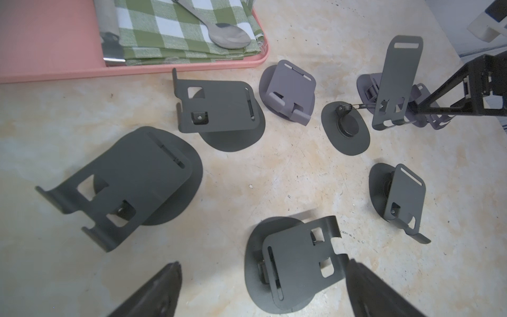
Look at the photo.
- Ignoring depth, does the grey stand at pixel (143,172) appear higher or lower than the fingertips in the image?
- In the image, the grey stand at pixel (143,172) appears higher than the fingertips.
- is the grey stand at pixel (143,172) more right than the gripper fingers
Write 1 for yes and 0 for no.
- 0
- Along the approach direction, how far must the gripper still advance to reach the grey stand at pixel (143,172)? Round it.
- 6 cm along the approach axis.
